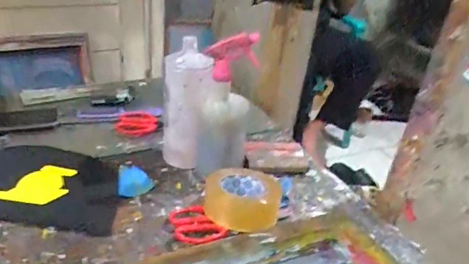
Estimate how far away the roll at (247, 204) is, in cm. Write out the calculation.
Endpoints: (203, 199), (281, 199)
Real size: about 12.3 cm
Apparent size = 281 - 203 = 78 px
Focal length: about 400 px
Distance from the camera = focal length * real size / apparent size = 400 * 12.3 / 78 = 63.1 cm
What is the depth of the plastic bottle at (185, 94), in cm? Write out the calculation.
Endpoints: (190, 35), (186, 168)
Real size: about 24.0 cm
Apparent size = sqrt((190 - 186)^2 + (168 - 35)^2) = 133 px
Distance from the camera = focal length * real size / apparent size = 400 * 24.0 / 133 = 72.2 cm
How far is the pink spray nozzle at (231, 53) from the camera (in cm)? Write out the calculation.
Endpoints: (204, 53), (259, 33)
Real size: about 8.9 cm
Apparent size = sqrt((259 - 204)^2 + (53 - 33)^2) = 59 px
Distance from the camera = focal length * real size / apparent size = 400 * 8.9 / 59 = 60.3 cm
